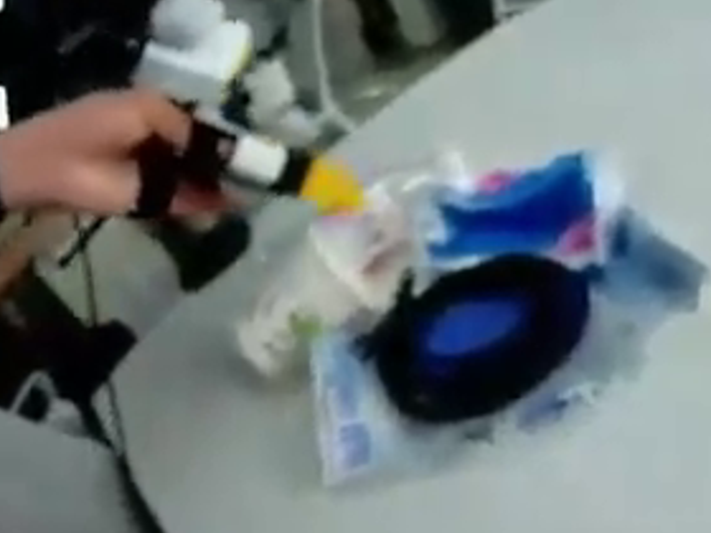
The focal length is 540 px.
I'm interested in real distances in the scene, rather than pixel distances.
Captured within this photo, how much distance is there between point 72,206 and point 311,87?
1.411m

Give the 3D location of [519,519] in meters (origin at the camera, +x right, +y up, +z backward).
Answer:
(0.064, -0.103, -0.195)

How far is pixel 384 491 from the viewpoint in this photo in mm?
244

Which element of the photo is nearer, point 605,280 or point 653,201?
point 605,280

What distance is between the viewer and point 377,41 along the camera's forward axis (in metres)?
4.216

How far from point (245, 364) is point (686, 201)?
0.329 metres

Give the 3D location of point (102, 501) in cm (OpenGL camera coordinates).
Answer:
(-21.5, -17.2, -37.2)

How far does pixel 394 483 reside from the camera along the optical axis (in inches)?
9.63

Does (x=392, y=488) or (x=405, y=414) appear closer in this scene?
(x=392, y=488)

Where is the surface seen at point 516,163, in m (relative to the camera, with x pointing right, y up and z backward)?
(0.127, 0.086, -0.422)

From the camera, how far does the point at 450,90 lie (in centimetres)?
65.9

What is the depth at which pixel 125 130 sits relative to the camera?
0.306m

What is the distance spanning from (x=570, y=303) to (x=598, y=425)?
6.4 cm

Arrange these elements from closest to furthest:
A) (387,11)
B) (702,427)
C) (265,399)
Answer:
(702,427), (265,399), (387,11)

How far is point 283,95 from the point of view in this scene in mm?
1912

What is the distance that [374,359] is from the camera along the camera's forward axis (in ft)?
0.997

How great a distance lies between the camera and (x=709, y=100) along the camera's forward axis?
36.5cm

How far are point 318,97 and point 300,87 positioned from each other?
0.803 ft

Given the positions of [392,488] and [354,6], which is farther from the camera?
[354,6]

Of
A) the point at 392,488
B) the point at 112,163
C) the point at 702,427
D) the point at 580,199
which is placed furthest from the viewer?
the point at 112,163

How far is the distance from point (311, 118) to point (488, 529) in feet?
5.300

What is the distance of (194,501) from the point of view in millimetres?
317

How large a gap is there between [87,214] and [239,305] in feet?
0.620
